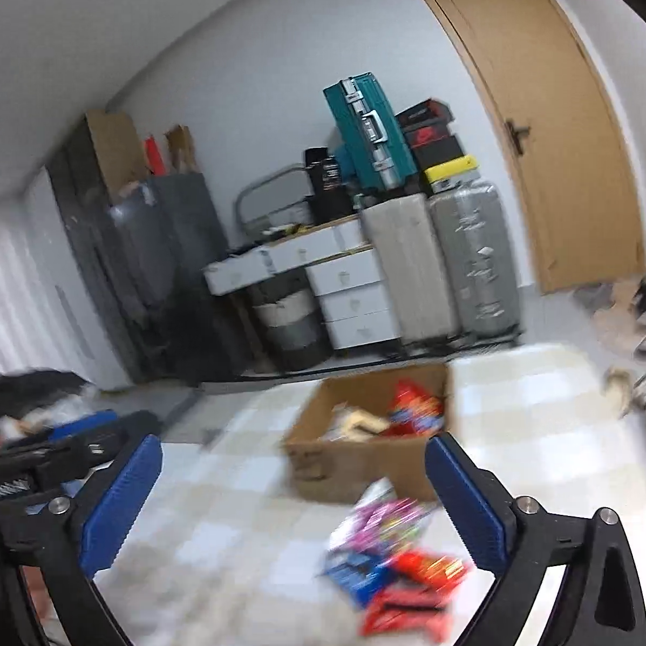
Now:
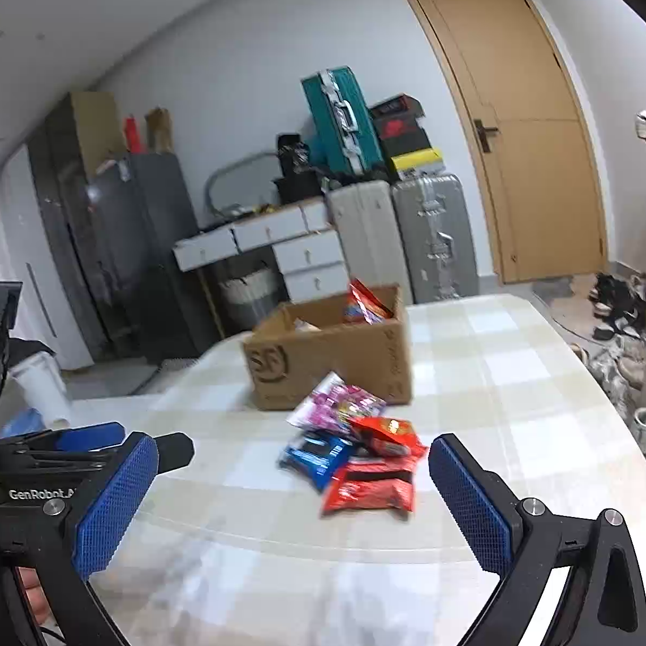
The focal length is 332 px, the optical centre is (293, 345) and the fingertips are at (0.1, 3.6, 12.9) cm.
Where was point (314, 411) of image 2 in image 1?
[356, 530]
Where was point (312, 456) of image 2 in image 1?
[352, 577]
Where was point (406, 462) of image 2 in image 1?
[444, 594]
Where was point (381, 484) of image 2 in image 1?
[419, 616]
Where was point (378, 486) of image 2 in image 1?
[416, 617]
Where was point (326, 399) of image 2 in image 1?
[370, 516]
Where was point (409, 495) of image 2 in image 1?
[445, 624]
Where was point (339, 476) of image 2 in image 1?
[378, 603]
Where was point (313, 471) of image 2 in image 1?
[352, 591]
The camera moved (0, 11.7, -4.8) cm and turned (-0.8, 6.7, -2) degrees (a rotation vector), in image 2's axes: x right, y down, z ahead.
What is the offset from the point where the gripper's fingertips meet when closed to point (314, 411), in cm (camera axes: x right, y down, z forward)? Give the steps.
In image 1: (356, 530)
Lens distortion: too large to triangulate
Depth by eye ≈ 35.2 cm
Right of the camera = (x - centre x) · depth / focal length = (314 - 293) · 35.2 / 332 = 2.2 cm
Down from the camera = (y - centre y) · depth / focal length = (411 - 345) · 35.2 / 332 = 7.0 cm
Offset = (right, down, depth) - fingertips = (2.2, 7.0, 35.2) - (0.1, 3.6, 12.9) = (2.1, 3.4, 22.3) cm
Between the fingers? no
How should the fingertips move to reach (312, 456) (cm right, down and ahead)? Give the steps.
In image 1: (352, 577)
Lens distortion: too large to triangulate
Depth by eye ≈ 32.7 cm
Right of the camera ≈ 1.9 cm
Down from the camera ≈ 11.4 cm
Offset = (right, down, depth) - fingertips = (1.9, 11.4, 32.7) - (0.1, 3.6, 12.9) = (1.8, 7.8, 19.8) cm
Between the fingers? no
